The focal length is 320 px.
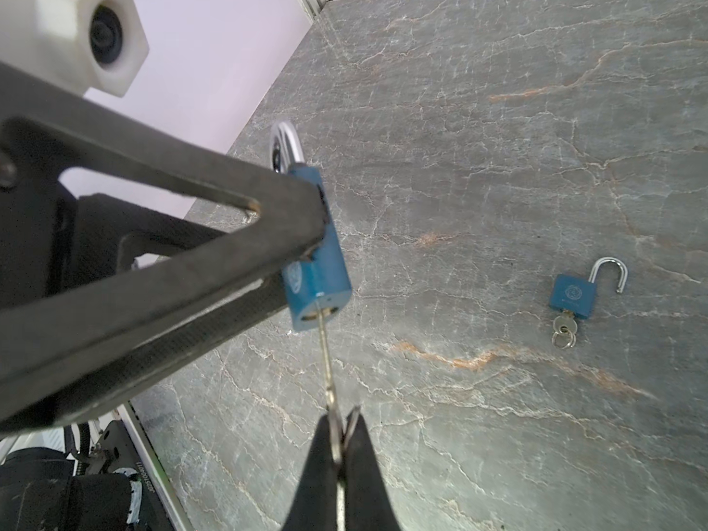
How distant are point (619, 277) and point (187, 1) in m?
0.658

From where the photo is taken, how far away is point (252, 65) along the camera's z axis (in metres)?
0.587

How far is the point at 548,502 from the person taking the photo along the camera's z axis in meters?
0.220

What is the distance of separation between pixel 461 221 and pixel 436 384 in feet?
0.465

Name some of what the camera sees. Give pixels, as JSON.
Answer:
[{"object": "key", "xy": [326, 356]}]

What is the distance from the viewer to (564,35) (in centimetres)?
34.4

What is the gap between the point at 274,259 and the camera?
2.89 inches

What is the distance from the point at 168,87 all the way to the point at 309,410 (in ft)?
1.683

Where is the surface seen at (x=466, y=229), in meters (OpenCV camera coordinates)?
(0.105, -0.033, 0.311)

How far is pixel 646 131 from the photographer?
0.275 meters

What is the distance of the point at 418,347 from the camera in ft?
0.948

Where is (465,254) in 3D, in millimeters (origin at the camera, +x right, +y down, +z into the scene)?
(101, -10, 301)

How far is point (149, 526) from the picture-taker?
1.090 ft

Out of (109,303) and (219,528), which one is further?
(219,528)

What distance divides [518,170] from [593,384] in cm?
17.8

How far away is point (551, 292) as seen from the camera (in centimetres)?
26.2

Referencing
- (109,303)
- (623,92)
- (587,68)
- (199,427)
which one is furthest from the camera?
(199,427)
